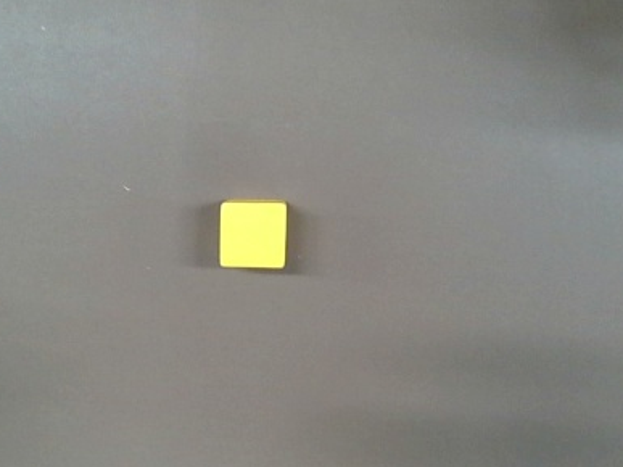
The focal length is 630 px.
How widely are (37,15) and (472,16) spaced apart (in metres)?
0.35

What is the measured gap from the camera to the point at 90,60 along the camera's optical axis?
49.8 cm

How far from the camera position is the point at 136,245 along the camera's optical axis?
1.694ft

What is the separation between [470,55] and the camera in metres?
0.51

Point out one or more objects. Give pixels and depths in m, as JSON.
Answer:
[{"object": "yellow block", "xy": [253, 232], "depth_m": 0.470}]

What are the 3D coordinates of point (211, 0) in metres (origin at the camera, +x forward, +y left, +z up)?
(0.499, 0.080, 0.184)

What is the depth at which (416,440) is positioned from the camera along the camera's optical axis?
546 millimetres

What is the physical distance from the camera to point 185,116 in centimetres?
50.7

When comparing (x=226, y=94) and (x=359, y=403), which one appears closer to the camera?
(x=226, y=94)

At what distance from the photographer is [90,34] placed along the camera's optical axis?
0.50 metres

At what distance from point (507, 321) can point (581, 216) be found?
10.2 cm

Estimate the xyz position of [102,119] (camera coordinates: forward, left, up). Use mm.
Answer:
(504, 173, 94)

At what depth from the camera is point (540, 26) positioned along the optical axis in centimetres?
51.4

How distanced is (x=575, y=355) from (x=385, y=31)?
310 mm

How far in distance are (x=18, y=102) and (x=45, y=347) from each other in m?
0.21

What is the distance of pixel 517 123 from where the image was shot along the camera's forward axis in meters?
0.52
